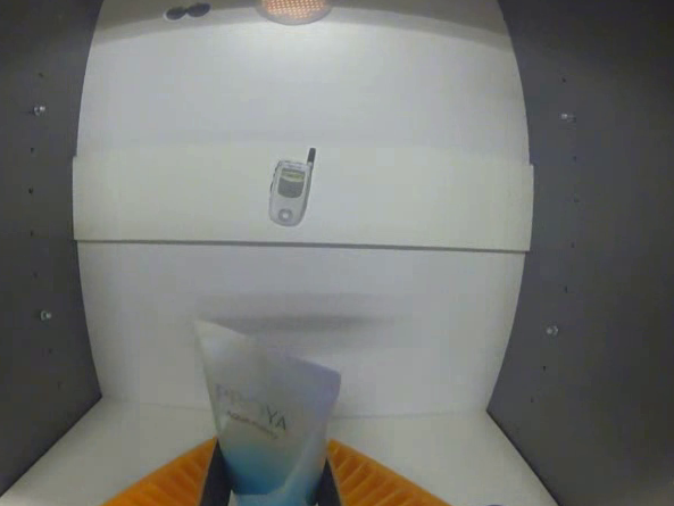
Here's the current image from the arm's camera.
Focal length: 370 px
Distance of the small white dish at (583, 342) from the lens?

I can't spot any small white dish.

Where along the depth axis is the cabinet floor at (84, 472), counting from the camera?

154 mm

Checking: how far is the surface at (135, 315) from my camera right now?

240 mm

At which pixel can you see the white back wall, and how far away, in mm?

(290, 333), 252 mm

